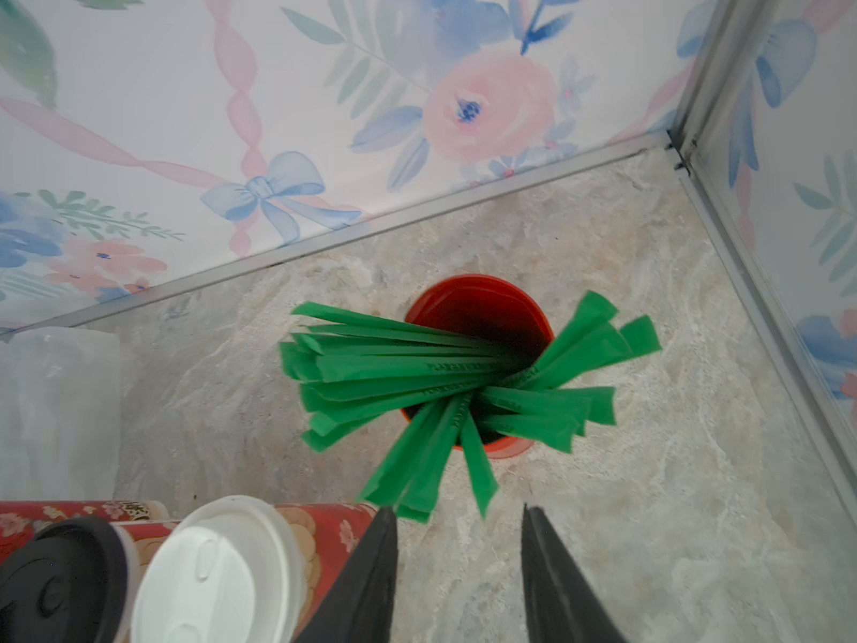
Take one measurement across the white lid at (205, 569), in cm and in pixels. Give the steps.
Actual span ≈ 8.0 cm
Edges: (147, 569), (302, 569)
Span in pixels = 302 − 147 = 155 px
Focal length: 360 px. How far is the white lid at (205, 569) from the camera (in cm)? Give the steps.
Depth = focal length × actual span / span in pixels = 360 × 8.0 / 155 = 18.6 cm
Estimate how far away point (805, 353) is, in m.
0.356
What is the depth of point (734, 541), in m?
0.288
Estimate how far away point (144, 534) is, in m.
0.238
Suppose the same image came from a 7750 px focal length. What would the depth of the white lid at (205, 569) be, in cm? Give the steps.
Depth = focal length × actual span / span in pixels = 7750 × 8.0 / 155 = 400.0 cm
